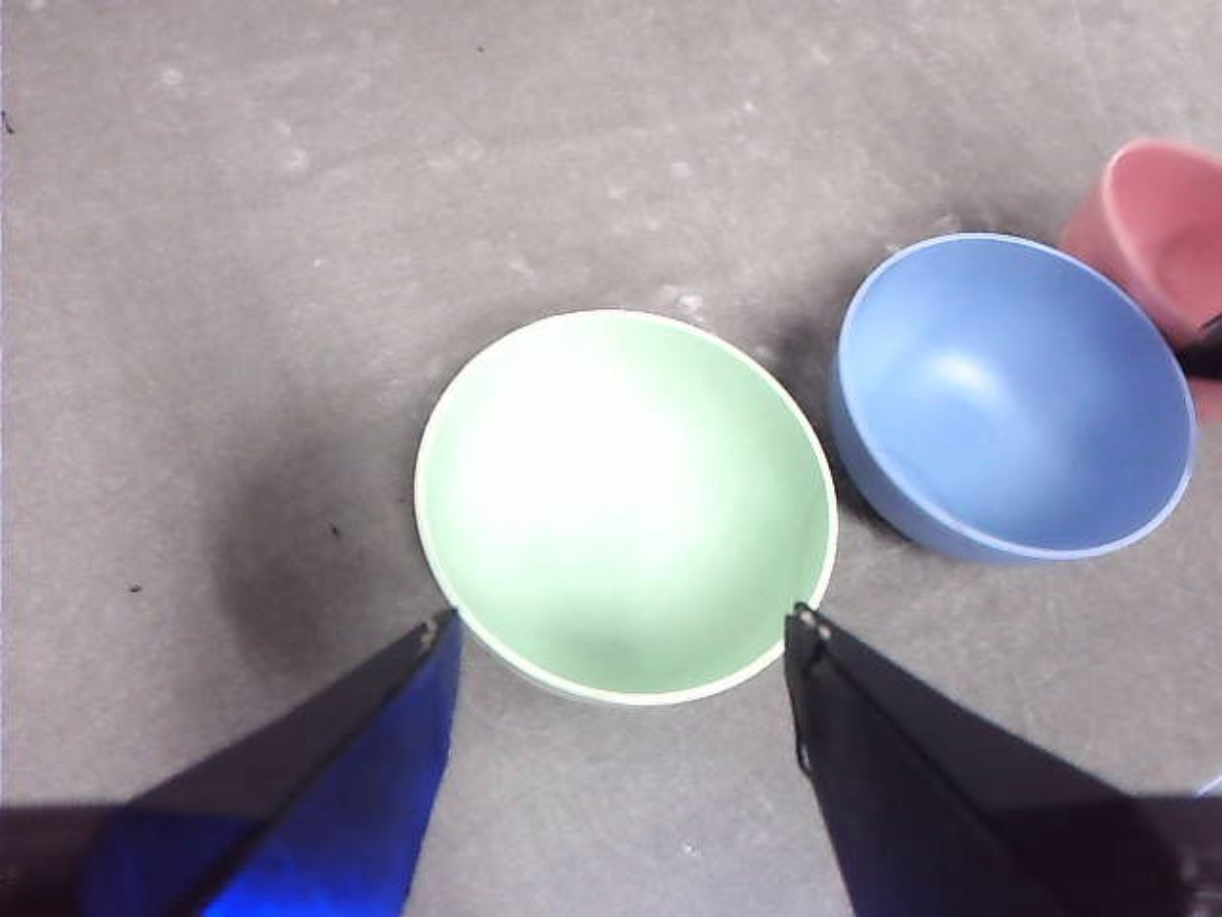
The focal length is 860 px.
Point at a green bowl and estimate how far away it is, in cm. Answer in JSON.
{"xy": [629, 509], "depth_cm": 37.6}
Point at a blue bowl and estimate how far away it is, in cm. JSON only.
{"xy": [1011, 392], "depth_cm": 43.0}
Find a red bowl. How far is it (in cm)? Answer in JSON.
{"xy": [1154, 222], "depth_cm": 43.4}
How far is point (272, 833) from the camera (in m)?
0.08
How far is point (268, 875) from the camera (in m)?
0.08
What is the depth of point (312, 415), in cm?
38.3
